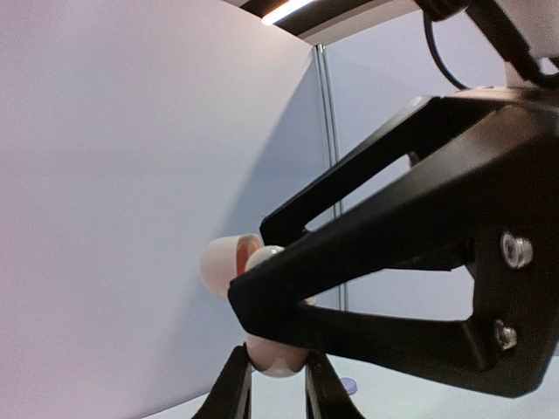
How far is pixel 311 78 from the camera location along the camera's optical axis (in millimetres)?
894

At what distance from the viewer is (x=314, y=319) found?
0.071 meters

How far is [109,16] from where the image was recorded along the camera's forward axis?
43.7cm

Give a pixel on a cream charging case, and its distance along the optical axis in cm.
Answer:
[279, 356], 7.9 cm

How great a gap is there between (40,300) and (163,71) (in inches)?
19.01

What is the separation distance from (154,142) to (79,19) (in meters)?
0.293

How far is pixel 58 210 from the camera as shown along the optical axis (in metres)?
0.393

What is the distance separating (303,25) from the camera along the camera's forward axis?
247.2 centimetres

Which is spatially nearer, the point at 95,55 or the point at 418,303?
the point at 95,55

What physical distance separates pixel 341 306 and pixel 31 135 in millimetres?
938

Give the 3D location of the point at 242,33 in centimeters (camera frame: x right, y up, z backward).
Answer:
(-9.1, 44.7, -68.5)

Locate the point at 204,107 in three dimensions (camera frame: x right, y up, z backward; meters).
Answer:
(-0.156, 0.210, -0.605)

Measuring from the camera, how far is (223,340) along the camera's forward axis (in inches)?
23.98

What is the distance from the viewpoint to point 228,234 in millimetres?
641

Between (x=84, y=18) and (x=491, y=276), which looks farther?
(x=84, y=18)

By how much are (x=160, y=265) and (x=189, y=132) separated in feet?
0.891

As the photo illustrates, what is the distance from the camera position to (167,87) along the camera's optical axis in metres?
0.539

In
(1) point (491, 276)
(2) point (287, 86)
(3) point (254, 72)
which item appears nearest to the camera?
(1) point (491, 276)
